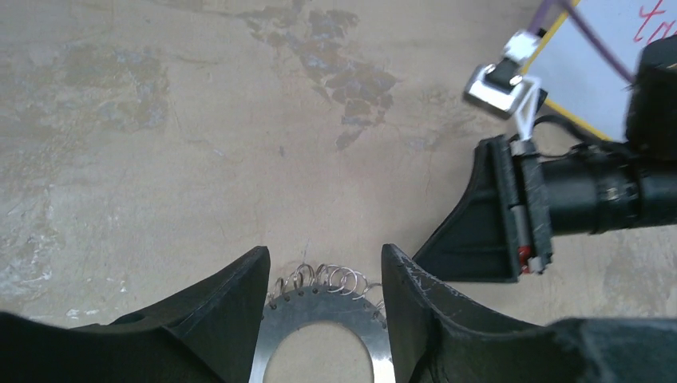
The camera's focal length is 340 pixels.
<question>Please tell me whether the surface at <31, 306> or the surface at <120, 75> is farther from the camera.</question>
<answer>The surface at <120, 75></answer>
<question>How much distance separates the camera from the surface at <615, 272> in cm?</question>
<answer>39.1 cm</answer>
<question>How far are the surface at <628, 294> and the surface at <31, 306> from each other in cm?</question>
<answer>55.1 cm</answer>
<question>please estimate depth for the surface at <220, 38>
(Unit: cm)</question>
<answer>31.9 cm</answer>
